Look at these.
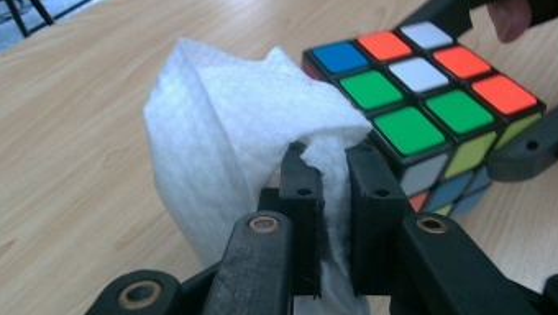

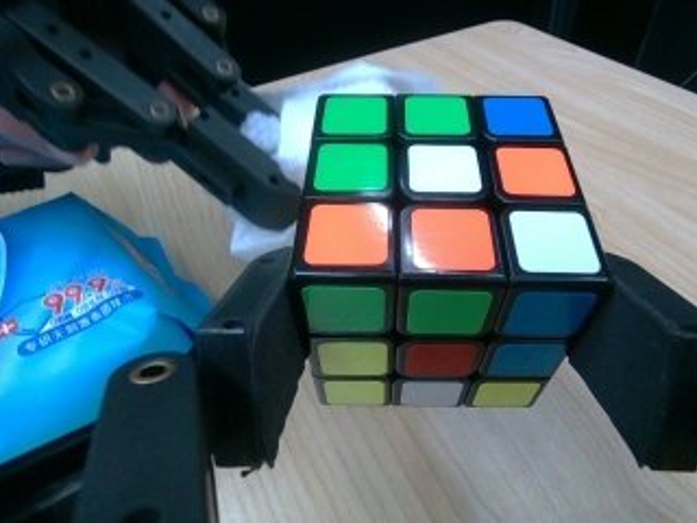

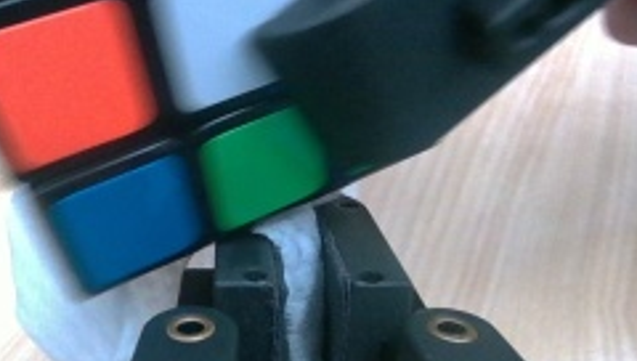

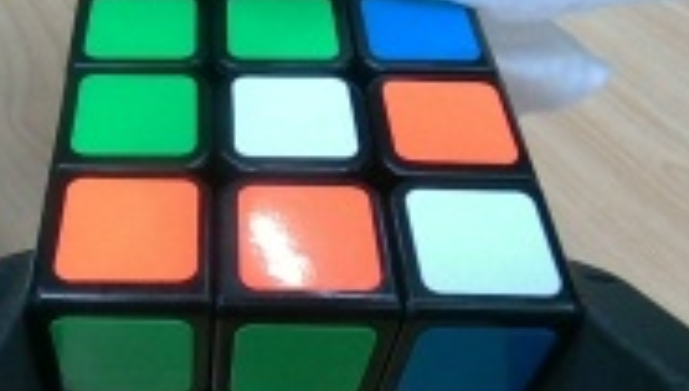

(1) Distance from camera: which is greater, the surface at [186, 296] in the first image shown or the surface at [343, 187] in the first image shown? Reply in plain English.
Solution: Of the surface at [186, 296] in the first image shown and the surface at [343, 187] in the first image shown, the more distant from the viewpoint is the surface at [343, 187] in the first image shown.
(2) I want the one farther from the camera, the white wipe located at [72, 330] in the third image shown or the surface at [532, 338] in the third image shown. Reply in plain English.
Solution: Of the white wipe located at [72, 330] in the third image shown and the surface at [532, 338] in the third image shown, the one with the larger depth is the surface at [532, 338] in the third image shown.
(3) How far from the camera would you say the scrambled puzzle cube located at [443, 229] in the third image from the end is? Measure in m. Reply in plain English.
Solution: The depth of the scrambled puzzle cube located at [443, 229] in the third image from the end is 0.077 meters.
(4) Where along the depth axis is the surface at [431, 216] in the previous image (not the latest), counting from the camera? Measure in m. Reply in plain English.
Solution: The surface at [431, 216] in the previous image (not the latest) sits 0.239 meters from the camera.
